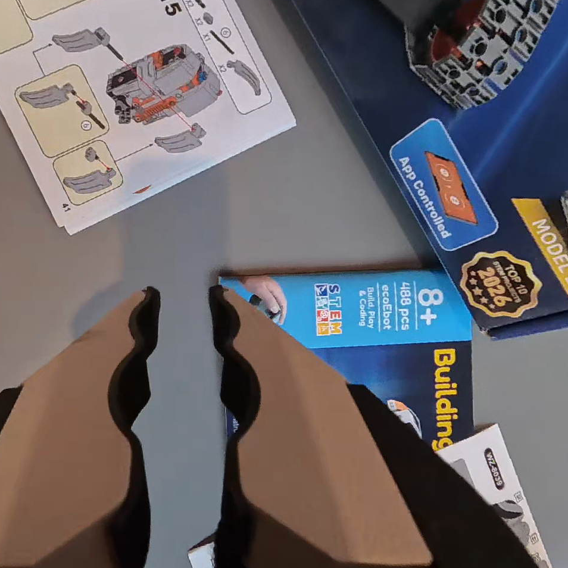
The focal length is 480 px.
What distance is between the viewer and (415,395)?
24.7 cm

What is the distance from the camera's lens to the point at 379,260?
0.837 feet

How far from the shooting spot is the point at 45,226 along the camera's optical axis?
21.2cm

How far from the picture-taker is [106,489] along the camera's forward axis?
67 mm

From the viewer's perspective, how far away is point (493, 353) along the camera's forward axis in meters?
0.265

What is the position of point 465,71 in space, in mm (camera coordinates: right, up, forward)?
(62, 74, 201)

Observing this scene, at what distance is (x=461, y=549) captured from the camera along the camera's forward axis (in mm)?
68

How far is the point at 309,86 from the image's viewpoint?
25.7 centimetres

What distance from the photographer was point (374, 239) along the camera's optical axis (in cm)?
25.6

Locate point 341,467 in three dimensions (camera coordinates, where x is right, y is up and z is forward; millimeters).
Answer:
(9, -30, 78)

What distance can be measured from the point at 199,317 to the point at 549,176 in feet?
0.477

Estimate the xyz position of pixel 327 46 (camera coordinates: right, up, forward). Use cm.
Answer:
(1.5, 10.2, 23.2)

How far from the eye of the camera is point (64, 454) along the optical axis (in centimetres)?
7.2
